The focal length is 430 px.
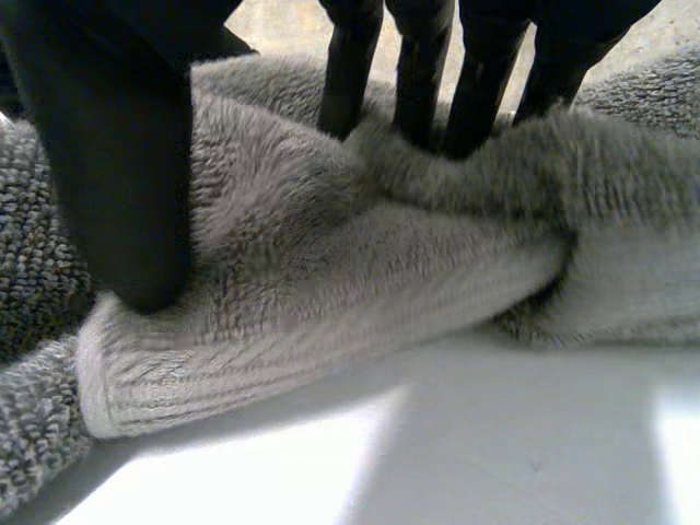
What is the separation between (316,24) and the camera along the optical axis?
71.4 cm

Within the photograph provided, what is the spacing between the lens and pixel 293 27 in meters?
0.737

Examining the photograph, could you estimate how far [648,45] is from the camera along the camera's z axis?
51.9cm

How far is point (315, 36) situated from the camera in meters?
0.724
